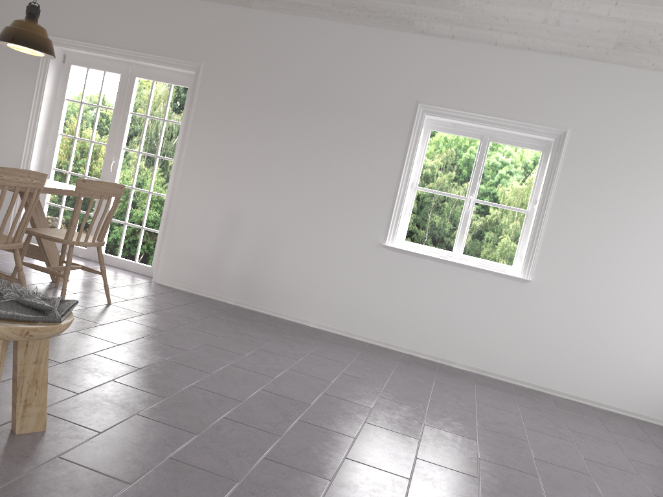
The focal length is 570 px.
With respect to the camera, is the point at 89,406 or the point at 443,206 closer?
the point at 89,406

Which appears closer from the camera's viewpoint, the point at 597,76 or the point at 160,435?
the point at 160,435

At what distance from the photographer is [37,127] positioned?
5740 mm

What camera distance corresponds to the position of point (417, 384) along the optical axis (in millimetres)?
4036

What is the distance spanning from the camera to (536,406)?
4.16 m

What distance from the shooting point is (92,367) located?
117 inches

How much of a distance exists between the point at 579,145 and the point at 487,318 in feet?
5.10

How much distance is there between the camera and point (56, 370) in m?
2.82

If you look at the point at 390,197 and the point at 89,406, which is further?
the point at 390,197

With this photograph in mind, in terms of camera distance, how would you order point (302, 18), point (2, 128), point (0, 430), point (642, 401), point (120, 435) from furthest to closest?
point (2, 128), point (302, 18), point (642, 401), point (120, 435), point (0, 430)

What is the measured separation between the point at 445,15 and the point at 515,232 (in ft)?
6.12

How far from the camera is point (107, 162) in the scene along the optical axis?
5739mm

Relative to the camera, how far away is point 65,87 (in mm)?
5836

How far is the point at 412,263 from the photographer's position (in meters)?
4.86

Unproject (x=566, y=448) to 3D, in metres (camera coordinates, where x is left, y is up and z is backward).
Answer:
(-1.39, -1.18, -3.39)

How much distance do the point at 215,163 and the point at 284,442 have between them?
10.7ft

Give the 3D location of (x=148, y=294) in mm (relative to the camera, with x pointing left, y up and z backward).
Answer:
(1557, -389, -4888)

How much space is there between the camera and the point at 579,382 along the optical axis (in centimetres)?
457

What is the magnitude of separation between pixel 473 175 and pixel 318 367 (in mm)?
2176

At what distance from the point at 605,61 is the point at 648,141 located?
699 mm

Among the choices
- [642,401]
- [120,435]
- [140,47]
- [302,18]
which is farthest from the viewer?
[140,47]

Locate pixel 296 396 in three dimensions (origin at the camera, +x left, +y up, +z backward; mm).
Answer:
(195, -833, -3233)

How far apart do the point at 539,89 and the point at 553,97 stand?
0.13 m
